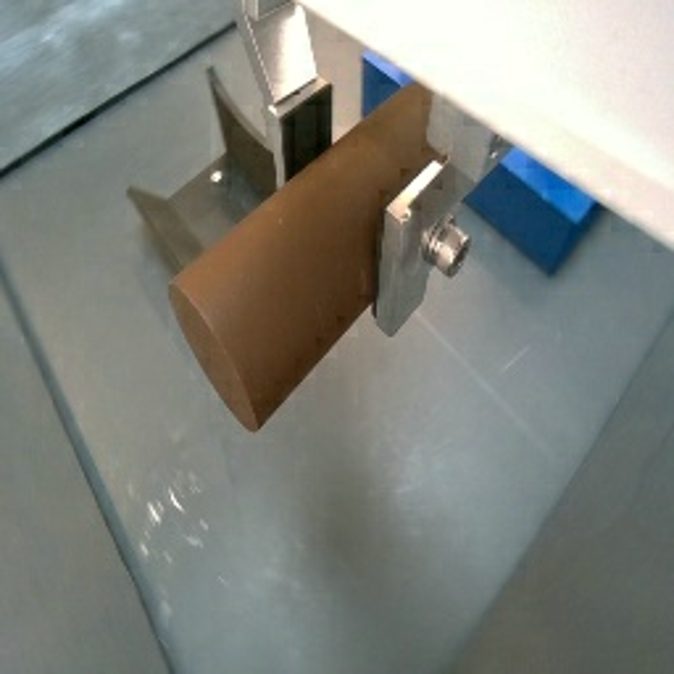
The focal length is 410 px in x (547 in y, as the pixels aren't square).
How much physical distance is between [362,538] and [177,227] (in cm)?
25.1

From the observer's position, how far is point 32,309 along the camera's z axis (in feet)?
1.179

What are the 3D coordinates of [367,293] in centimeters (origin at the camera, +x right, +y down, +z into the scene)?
(1.1, -1.0, 12.4)

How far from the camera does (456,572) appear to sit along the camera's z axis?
258mm

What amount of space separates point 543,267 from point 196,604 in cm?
32.5

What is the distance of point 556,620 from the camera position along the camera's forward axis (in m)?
0.214

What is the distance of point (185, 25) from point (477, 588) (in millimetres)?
532

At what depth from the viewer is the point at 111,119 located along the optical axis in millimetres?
457

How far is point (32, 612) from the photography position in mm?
220

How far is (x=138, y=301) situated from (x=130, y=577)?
0.570ft

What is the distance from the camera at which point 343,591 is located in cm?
25.8

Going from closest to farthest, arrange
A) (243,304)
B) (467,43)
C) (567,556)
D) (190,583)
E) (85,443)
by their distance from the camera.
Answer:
1. (467,43)
2. (243,304)
3. (567,556)
4. (190,583)
5. (85,443)

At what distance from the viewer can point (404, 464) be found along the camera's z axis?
11.31 inches

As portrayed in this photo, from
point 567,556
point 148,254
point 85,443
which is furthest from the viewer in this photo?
point 148,254

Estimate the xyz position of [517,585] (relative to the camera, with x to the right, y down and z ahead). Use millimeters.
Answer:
(111, 111, 241)

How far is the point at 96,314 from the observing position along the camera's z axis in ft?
1.159

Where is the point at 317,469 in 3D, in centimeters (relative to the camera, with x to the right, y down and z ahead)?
(-0.9, 7.0, 28.9)

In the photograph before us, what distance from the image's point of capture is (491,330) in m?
0.325

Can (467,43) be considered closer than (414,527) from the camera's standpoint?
Yes

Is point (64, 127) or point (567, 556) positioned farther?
point (64, 127)

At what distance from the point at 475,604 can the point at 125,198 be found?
40.3cm

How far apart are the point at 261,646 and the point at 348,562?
6.5 centimetres
